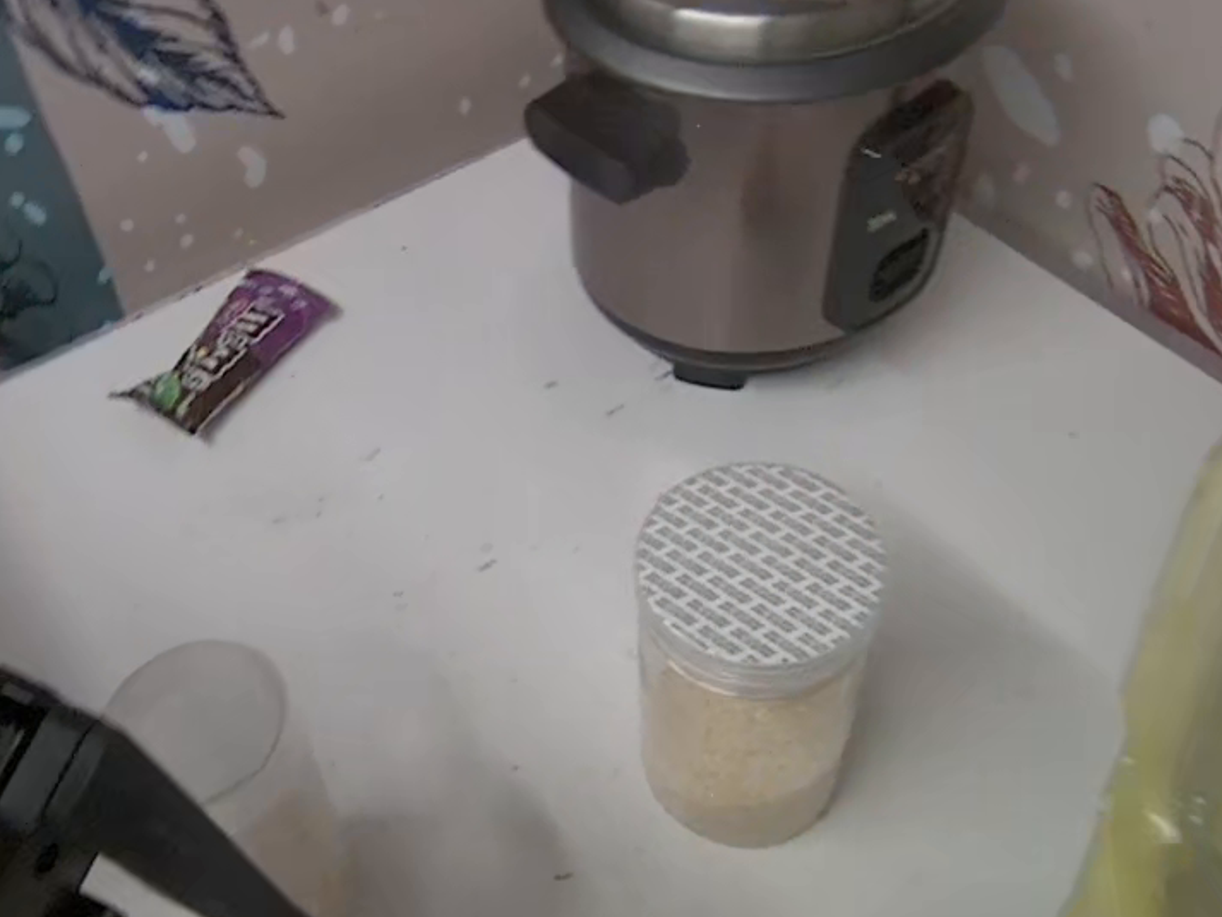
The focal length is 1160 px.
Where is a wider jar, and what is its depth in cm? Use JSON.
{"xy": [763, 547], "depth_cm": 39.2}
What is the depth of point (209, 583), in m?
0.572
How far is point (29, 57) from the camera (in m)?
0.654
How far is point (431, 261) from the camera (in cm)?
70.4
